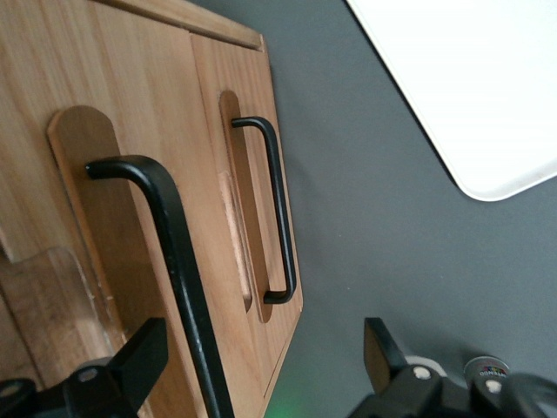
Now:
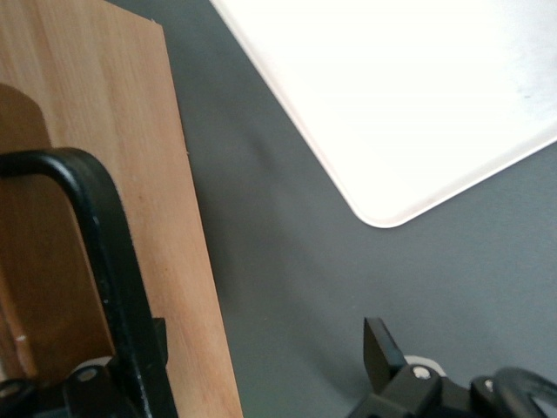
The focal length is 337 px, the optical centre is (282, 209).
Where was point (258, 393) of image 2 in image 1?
[332, 356]
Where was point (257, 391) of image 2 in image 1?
[331, 355]
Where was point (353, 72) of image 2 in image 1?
[475, 43]
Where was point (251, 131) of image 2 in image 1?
[355, 102]
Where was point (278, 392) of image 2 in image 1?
[354, 355]
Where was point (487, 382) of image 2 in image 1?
on the gripper
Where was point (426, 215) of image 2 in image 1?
[531, 189]
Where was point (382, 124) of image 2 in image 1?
[499, 97]
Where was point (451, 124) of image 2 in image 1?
out of view
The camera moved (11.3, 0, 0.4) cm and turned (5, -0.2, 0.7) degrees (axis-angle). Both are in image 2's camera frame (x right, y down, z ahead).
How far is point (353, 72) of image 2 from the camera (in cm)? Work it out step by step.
In image 1: (475, 43)
Lens distortion: small
Corrected for the turn = (475, 43) rotated by (-5, 0.2, -0.7) degrees = (467, 76)
Disparity in x = 467 - 353 = 114 px
Pixels from centre = 467 - 282 = 185 px
Depth = (focal length · move right - pixels from centre · move ahead) / disparity = (337 · 11.3 - 185 · 0.4) / 114 = (3808.1 - 74) / 114 = 3734.1 / 114 = 32.8 cm
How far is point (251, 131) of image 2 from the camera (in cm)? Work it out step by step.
In image 1: (355, 102)
Lens distortion: small
Corrected for the turn = (355, 102) rotated by (-5, 0.2, -0.7) degrees = (353, 133)
Disparity in x = 353 - 251 = 102 px
Pixels from centre = 353 - 282 = 71 px
Depth = (focal length · move right - pixels from centre · move ahead) / disparity = (337 · 11.3 - 71 · 0.4) / 102 = (3808.1 - 28.4) / 102 = 3779.7 / 102 = 37.1 cm
